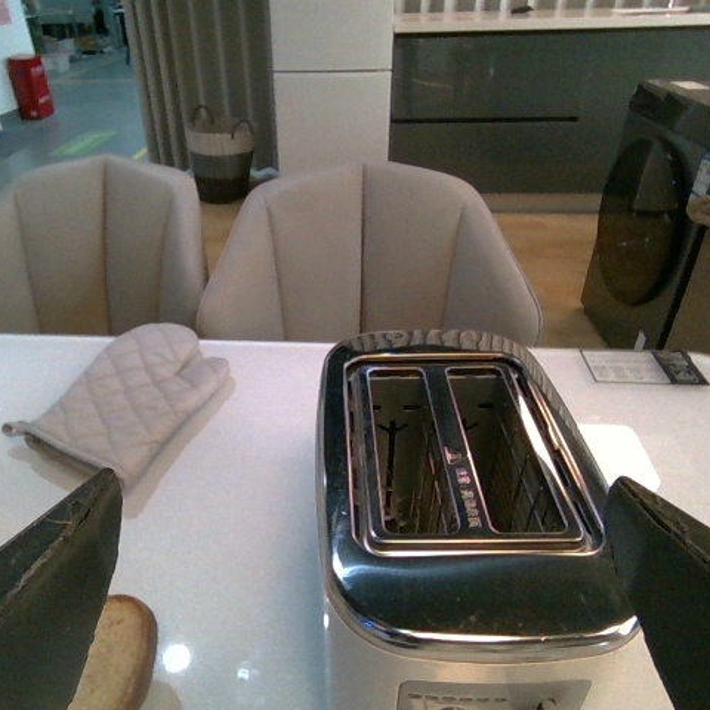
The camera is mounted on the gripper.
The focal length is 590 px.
To centre the toaster at (472,590) in the photo, should the camera be panned right or left?
right
Suppose the picture is reflected across a vertical line. Would the bread at (117,672) then sit to the right or left of the toaster at (472,590)?
right
